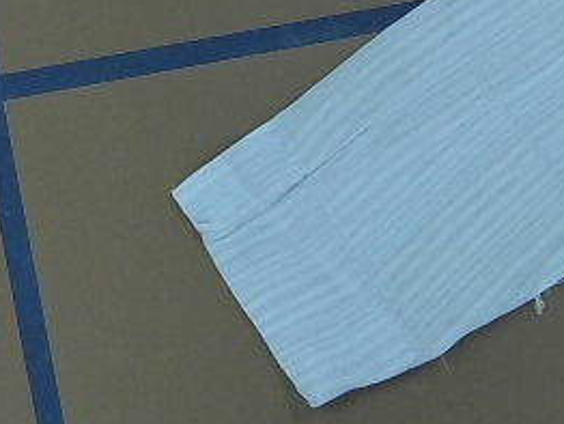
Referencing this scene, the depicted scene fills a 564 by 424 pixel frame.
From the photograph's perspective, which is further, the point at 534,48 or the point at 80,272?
the point at 534,48

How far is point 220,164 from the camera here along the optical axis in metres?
0.39

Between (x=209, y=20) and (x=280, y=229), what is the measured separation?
8.6cm

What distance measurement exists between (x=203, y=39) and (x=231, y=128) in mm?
36

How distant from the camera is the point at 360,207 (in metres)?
0.39

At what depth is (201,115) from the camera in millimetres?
384

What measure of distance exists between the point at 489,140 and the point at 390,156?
1.61 inches

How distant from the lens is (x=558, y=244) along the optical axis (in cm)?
40.9

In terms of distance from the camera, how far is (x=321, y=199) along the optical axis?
391 millimetres

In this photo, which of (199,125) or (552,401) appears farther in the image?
(552,401)

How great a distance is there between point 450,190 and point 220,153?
0.09 m

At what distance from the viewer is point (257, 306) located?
1.276 ft

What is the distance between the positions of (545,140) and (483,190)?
3.3 centimetres

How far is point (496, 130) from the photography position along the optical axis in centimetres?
40.3

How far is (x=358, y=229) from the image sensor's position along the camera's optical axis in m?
0.39

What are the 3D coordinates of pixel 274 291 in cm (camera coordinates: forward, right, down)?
(39.0, -0.3, 3.0)

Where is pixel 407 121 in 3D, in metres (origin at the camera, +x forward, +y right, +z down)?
(0.396, 0.050, -0.036)

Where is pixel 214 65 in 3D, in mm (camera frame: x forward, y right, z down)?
(384, -26, -57)

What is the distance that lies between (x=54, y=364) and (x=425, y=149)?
0.540ft

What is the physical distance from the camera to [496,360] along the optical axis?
16.04 inches

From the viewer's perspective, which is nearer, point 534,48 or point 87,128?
point 87,128
